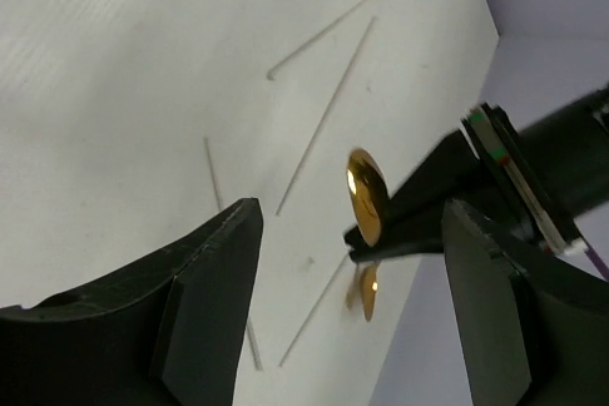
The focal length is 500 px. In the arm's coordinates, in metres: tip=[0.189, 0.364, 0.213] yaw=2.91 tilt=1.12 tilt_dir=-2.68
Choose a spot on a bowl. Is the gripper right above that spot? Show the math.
Bowl: pixel (366, 198)
Spot straight below the gripper: (22, 131)
Error right in the picture ≈ 0.058 m
Error up in the picture ≈ -0.021 m
Picture right, in the arm's axes = (cos(yaw), sin(yaw)) = (cos(2.91), sin(2.91)) = (-0.973, 0.230)
Picture up, in the arm's axes = (-sin(yaw), cos(yaw)) = (-0.230, -0.973)
Move = error right × picture right + error up × picture up = 0.058 × (-0.973, 0.230) + (-0.021) × (-0.230, -0.973) = (-0.052, 0.034) m
Goal = tip + move = (0.189, 0.364) + (-0.052, 0.034) = (0.137, 0.398) m
Distance to move = √((-0.052)² + 0.034²) = 0.062 m
Lined up (within 0.02 m)? 0.062 ≥ 0.02, so no
